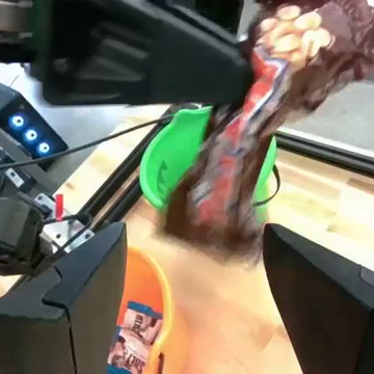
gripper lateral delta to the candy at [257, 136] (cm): right by 1.4
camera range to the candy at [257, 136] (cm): 9.8
